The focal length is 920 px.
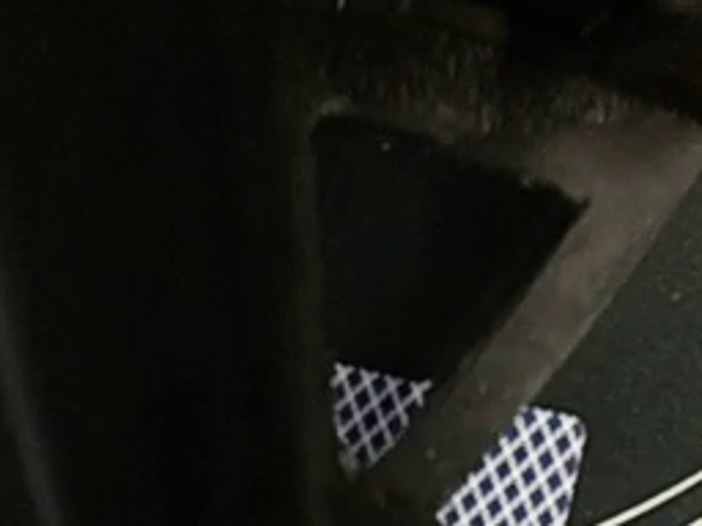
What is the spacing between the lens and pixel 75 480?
0.031m

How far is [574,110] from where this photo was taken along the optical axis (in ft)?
0.387

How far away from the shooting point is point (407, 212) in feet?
0.537

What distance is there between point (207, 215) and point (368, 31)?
0.305 feet

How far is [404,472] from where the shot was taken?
0.392 ft

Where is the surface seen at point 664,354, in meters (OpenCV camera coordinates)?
(0.052, 0.015, 0.147)

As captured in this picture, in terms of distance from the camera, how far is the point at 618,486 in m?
0.143

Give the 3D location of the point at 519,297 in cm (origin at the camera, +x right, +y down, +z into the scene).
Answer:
(2.2, 0.4, 12.0)

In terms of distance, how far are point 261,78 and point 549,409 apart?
5.13 inches

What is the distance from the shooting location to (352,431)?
15.2cm

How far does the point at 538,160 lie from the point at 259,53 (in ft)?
0.314

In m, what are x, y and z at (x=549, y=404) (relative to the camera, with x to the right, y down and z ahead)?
(0.033, 0.023, 0.149)

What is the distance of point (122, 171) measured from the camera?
1.08 inches

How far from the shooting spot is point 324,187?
0.168 meters

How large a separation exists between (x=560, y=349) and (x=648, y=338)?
36mm

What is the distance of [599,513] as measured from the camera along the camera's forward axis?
0.142 meters
